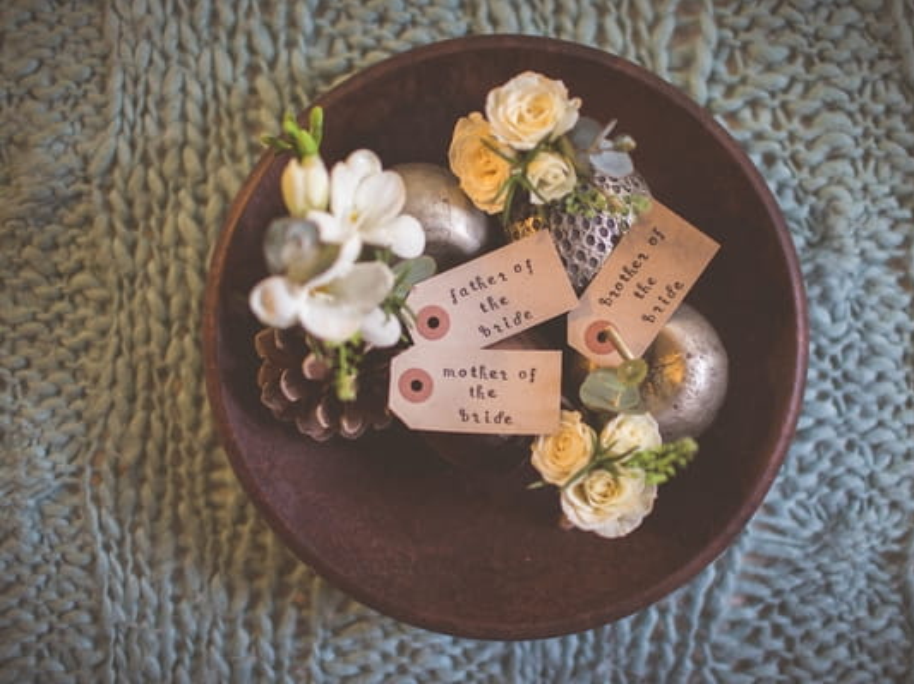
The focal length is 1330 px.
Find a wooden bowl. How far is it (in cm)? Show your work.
Position in the image: (493, 515)
Endpoints: (369, 602), (693, 103)
Size in the image = sqrt((693 - 369)^2 + (602 - 103)^2) = 595 px
True size ≈ 26.1 cm
Distance from the camera = focal length * true size / size in the image = 1330 * 26.1 / 595 = 58.3 cm
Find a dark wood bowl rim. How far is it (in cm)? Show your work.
Position in the image: (645, 590)
Endpoints: (424, 626), (614, 55)
Size in the image = sqrt((614 - 424)^2 + (626 - 55)^2) = 602 px
True size ≈ 25.7 cm
Distance from the camera = focal length * true size / size in the image = 1330 * 25.7 / 602 = 56.8 cm
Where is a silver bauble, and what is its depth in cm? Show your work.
Position in the image: (679, 376)
Endpoints: (575, 393), (724, 347)
Size in the image = sqrt((724 - 575)^2 + (393 - 347)^2) = 156 px
True size ≈ 6.6 cm
Distance from the camera = focal length * true size / size in the image = 1330 * 6.6 / 156 = 56.3 cm
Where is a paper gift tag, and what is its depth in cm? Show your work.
Position in the image: (477, 390)
Endpoints: (390, 386), (559, 393)
Size in the image = sqrt((559 - 390)^2 + (393 - 386)^2) = 169 px
True size ≈ 7.1 cm
Distance from the camera = focal length * true size / size in the image = 1330 * 7.1 / 169 = 55.9 cm
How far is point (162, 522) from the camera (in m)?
0.637
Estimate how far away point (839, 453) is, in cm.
65.0
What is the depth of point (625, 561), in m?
0.582
